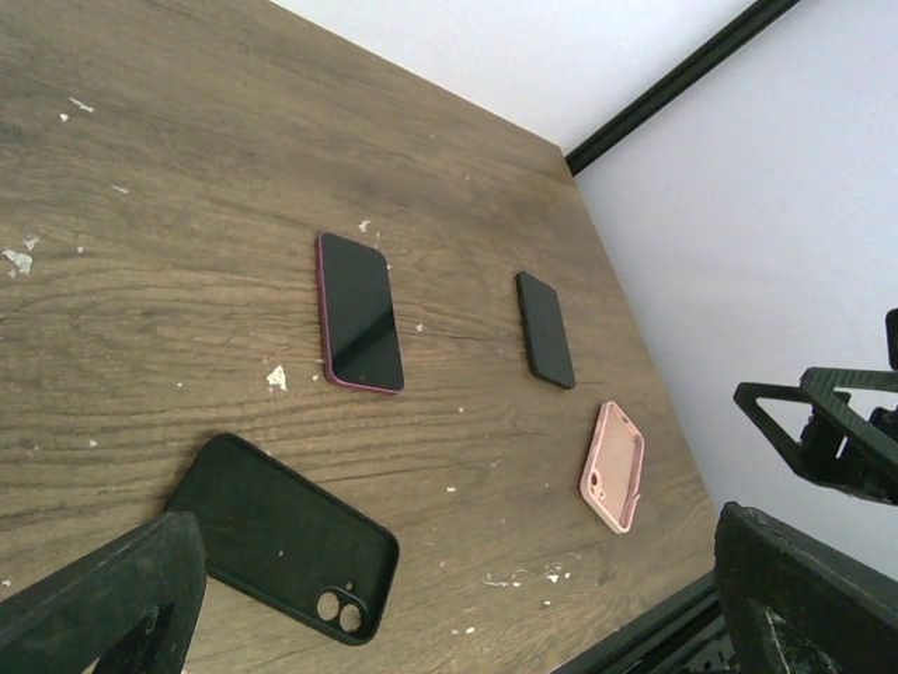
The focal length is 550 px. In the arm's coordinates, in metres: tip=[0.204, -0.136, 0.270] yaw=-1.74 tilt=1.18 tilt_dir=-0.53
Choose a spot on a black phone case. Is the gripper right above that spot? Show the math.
Black phone case: pixel (282, 541)
Spot straight below the gripper: (101, 662)
Gap right in the image ~ 0.078 m
Gap up in the image ~ 0.069 m
Image right, in the arm's axes = (cos(yaw), sin(yaw)) = (cos(-1.74), sin(-1.74)) = (-0.168, -0.986)
Image up, in the arm's axes = (-sin(yaw), cos(yaw)) = (0.986, -0.168)
Move = gap right * image right + gap up * image up = 0.078 * (-0.168, -0.986) + 0.069 * (0.986, -0.168) = (0.055, -0.089) m
New position = tip + move = (0.204, -0.136) + (0.055, -0.089) = (0.259, -0.225) m
Distance to move = sqrt(0.055**2 + (-0.089)**2) = 0.105 m
Lined up (within 0.02 m)? 0.105 >= 0.02, so no
